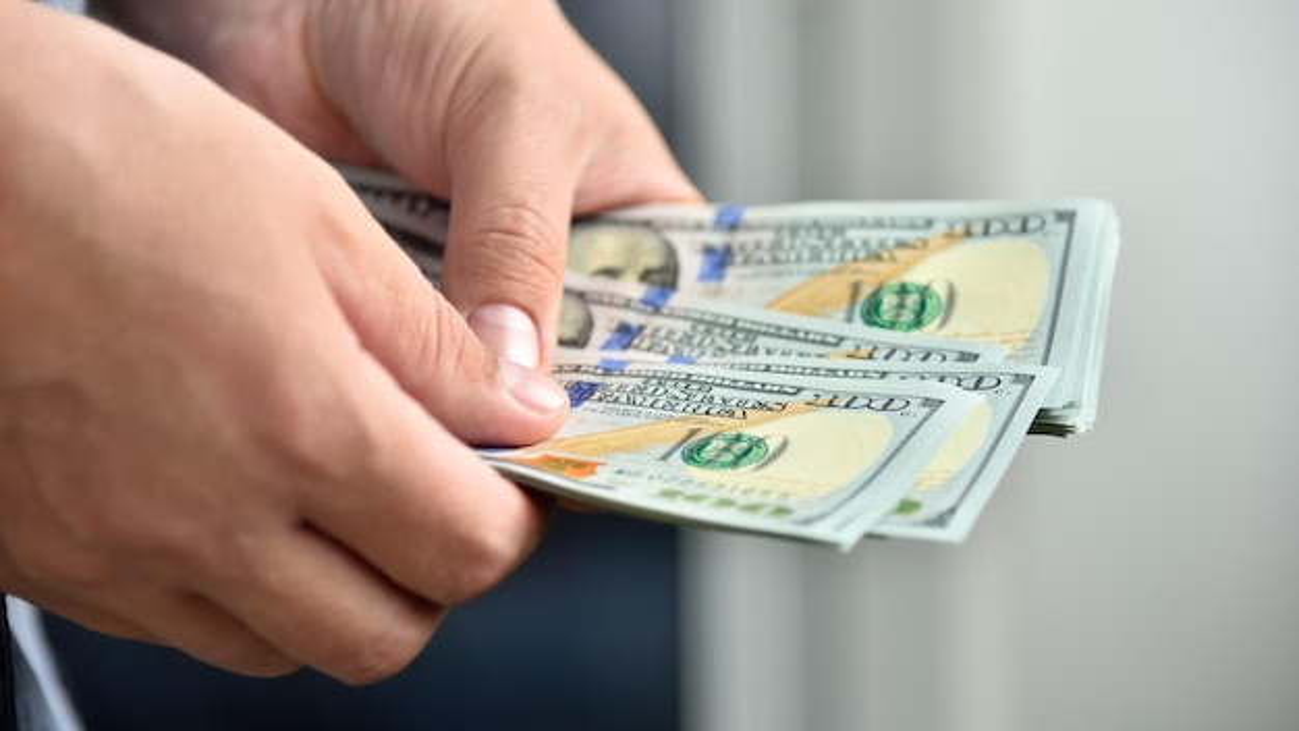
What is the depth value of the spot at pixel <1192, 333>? 568 mm
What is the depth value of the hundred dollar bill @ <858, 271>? 419 mm
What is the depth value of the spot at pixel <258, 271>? 297 mm
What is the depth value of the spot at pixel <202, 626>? 329 mm
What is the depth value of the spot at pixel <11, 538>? 315 mm
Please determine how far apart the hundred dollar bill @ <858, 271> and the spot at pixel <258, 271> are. 154 mm
